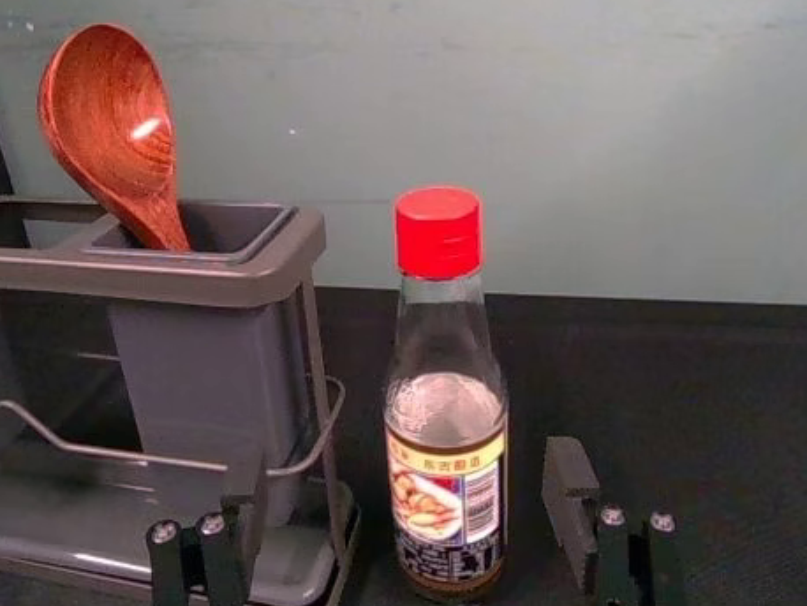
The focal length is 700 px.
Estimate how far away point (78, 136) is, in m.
0.241
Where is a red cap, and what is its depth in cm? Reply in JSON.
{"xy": [439, 215], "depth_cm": 22.6}
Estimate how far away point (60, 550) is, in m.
0.304
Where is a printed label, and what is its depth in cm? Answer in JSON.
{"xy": [448, 495], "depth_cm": 24.8}
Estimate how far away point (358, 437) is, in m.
0.380
